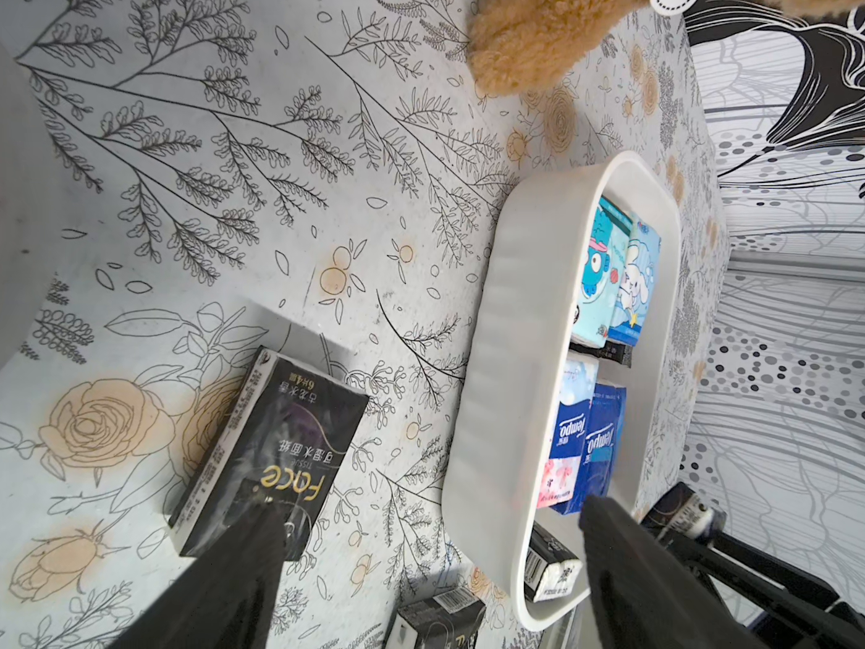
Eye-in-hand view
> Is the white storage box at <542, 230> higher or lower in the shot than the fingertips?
higher
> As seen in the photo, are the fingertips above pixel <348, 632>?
yes
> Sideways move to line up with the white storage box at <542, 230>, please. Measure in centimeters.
right: 6.3 centimeters
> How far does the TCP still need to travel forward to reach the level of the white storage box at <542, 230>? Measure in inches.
roughly 5.8 inches
